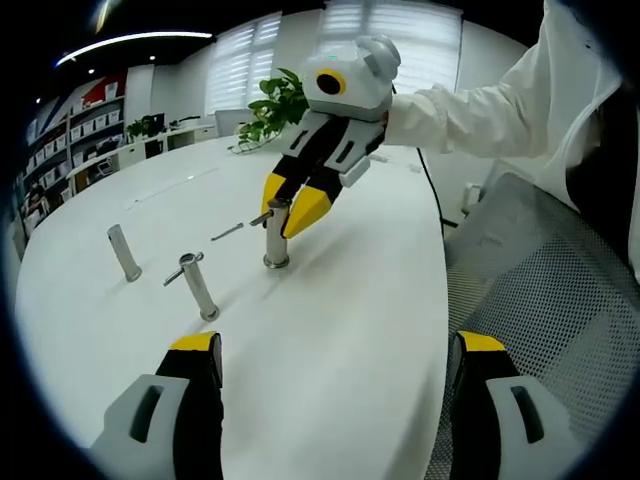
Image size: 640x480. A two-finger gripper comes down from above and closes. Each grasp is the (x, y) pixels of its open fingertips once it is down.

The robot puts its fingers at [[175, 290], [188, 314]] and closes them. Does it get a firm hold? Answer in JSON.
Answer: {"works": true}

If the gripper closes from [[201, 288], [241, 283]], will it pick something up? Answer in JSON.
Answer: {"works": false, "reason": "finger_hits_object"}

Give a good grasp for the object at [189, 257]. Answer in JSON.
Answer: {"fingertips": [[150, 319], [231, 265]]}

